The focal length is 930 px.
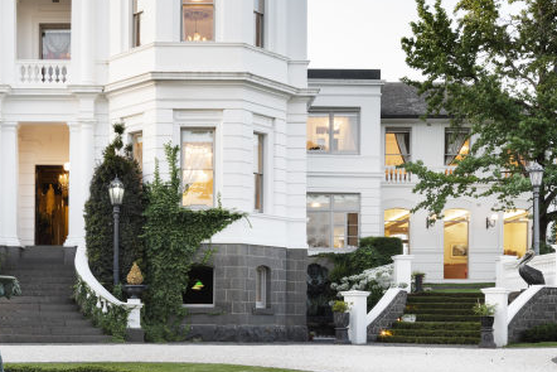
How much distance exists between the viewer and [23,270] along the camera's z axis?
23090 millimetres

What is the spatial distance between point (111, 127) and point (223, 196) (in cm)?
370

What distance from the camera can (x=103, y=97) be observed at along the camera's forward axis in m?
24.7

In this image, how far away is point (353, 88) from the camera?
3517 centimetres

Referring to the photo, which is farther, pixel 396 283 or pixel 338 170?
pixel 338 170

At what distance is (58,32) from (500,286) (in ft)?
46.9

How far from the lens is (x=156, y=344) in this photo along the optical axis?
19824 mm

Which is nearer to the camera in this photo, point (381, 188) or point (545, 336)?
point (545, 336)

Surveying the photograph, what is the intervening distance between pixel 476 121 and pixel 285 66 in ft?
21.9

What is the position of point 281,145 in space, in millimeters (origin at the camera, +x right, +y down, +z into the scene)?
(68, -1078, 24929)

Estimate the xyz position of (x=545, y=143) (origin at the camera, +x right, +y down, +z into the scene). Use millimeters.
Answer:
(7625, -1255, 27779)

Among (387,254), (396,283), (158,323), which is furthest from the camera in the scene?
(387,254)

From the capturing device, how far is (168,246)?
22.3 metres

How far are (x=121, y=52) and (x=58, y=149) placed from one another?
417cm

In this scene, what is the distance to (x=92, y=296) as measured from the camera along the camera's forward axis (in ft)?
67.3

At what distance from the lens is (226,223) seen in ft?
75.4

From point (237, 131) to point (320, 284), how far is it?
20.3 feet

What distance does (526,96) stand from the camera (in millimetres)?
28524

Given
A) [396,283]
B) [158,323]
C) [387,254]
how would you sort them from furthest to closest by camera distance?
[387,254]
[396,283]
[158,323]

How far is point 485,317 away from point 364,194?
1292cm

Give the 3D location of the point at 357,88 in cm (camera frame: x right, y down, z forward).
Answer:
(290, -363, 3515)

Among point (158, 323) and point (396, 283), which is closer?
point (158, 323)

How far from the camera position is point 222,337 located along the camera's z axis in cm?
2254
